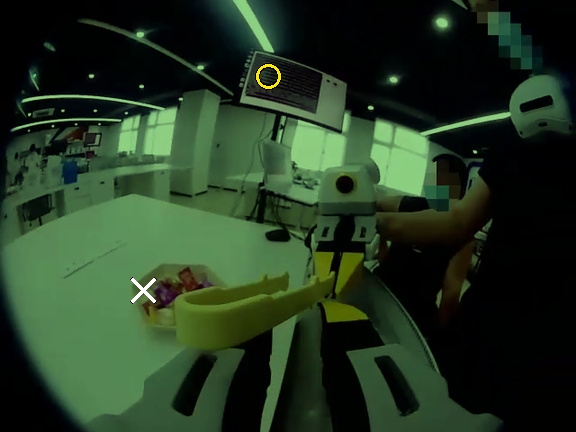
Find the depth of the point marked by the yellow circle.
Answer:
About 70.8 centimetres.
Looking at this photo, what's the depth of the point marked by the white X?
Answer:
About 27.8 centimetres.
